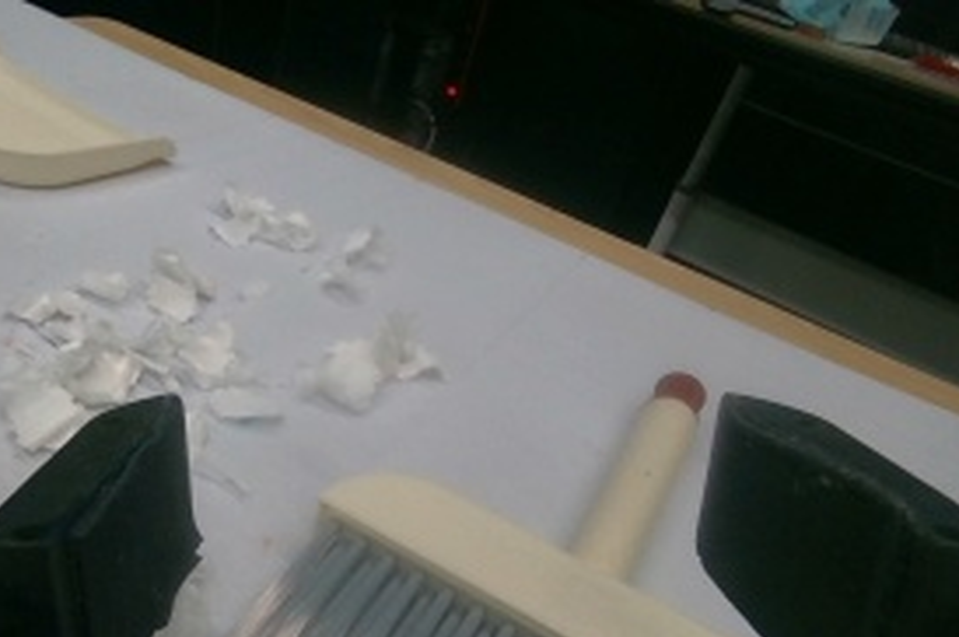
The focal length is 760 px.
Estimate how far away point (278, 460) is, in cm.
26.4
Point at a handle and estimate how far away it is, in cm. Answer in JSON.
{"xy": [638, 484], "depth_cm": 29.1}
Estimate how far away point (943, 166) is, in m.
1.383
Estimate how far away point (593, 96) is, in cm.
173.1
